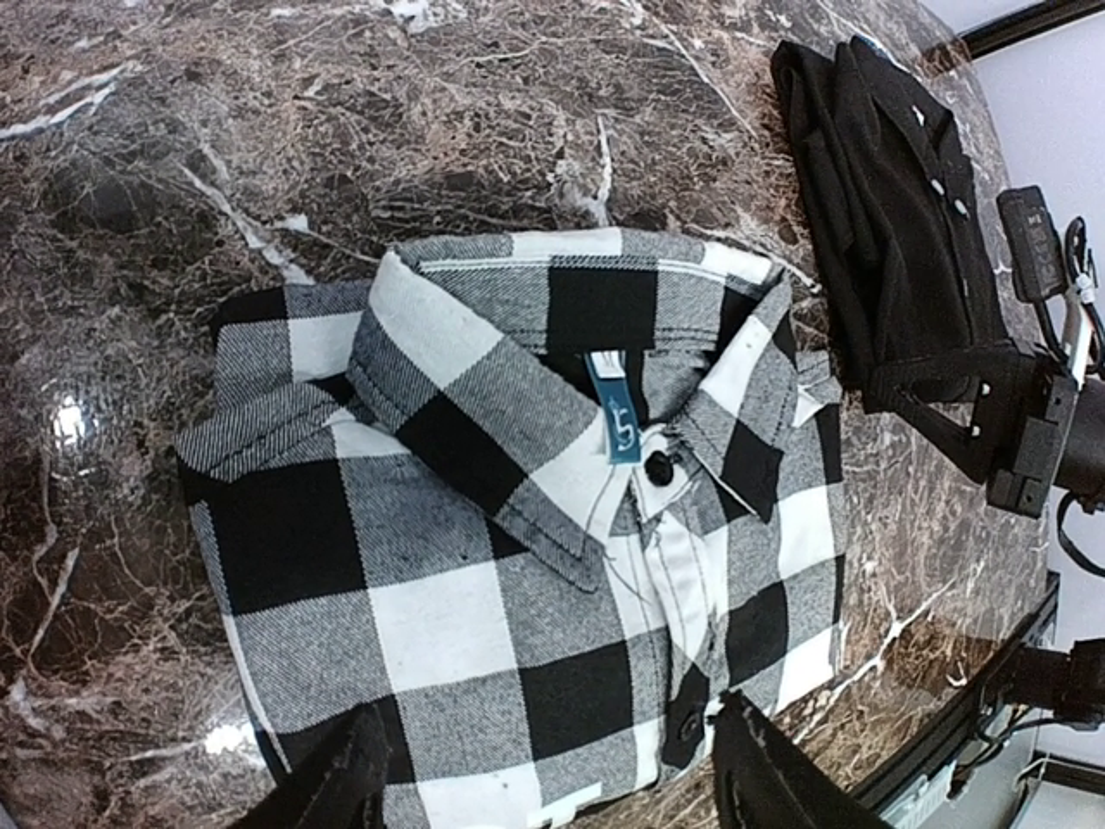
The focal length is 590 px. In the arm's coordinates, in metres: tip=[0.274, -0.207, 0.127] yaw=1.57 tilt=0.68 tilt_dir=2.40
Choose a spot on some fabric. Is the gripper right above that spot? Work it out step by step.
Fabric: pixel (432, 548)
Where the gripper would land: (425, 626)
Error right in the image ≈ 0.003 m
Error up in the image ≈ 0.022 m
Image right, in the arm's axes = (cos(yaw), sin(yaw)) = (cos(1.57), sin(1.57)) = (0.001, 1.000)
Image up, in the arm's axes = (-sin(yaw), cos(yaw)) = (-1.000, 0.001)
Move = error right × image right + error up × image up = 0.003 × (0.001, 1.000) + 0.022 × (-1.000, 0.001) = (-0.022, 0.003) m
Goal = tip + move = (0.274, -0.207) + (-0.022, 0.003) = (0.252, -0.204) m
Distance to move = √((-0.022)² + 0.003²) = 0.022 m
Lined up (within 0.02 m)? 0.022 ≥ 0.02, so no
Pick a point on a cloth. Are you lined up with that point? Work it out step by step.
Cloth: pixel (884, 168)
Where the gripper would land: (425, 626)
Error right in the image ≈ 0.263 m
Error up in the image ≈ 0.206 m
Image right, in the arm's axes = (cos(yaw), sin(yaw)) = (cos(1.57), sin(1.57)) = (0.001, 1.000)
Image up, in the arm's axes = (-sin(yaw), cos(yaw)) = (-1.000, 0.001)
Move = error right × image right + error up × image up = 0.263 × (0.001, 1.000) + 0.206 × (-1.000, 0.001) = (-0.206, 0.263) m
Goal = tip + move = (0.274, -0.207) + (-0.206, 0.263) = (0.068, 0.056) m
Distance to move = √((-0.206)² + 0.263²) = 0.334 m
Lined up (within 0.02 m)? 0.334 ≥ 0.02, so no
